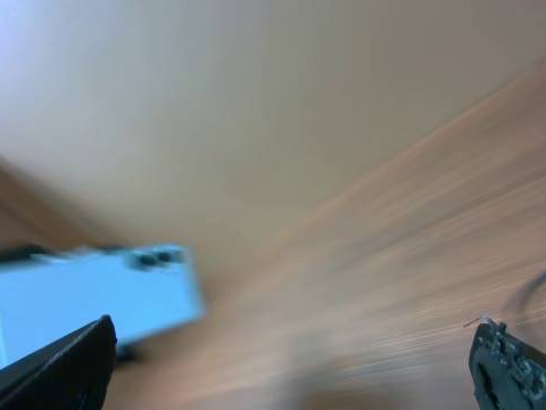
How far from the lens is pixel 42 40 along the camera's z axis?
728mm

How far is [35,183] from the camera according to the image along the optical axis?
3.444ft

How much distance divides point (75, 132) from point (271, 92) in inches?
19.73

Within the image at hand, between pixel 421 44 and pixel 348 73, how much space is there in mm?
113

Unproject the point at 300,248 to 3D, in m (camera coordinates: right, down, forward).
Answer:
(0.052, 0.081, 0.677)

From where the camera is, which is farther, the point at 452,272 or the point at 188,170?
the point at 188,170

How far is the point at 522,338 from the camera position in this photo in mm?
248

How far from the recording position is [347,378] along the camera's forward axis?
1.170 ft

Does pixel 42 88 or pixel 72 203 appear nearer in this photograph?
pixel 42 88

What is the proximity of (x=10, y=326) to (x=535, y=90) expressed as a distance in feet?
1.873

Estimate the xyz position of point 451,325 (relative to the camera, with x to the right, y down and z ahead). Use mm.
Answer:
(151, 102, 303)

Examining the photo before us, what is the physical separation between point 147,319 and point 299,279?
0.334m

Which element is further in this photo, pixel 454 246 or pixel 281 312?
pixel 281 312

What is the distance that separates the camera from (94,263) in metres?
0.285

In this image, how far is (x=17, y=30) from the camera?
2.398 ft

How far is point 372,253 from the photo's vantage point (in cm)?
47.6

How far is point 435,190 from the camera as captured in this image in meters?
0.463
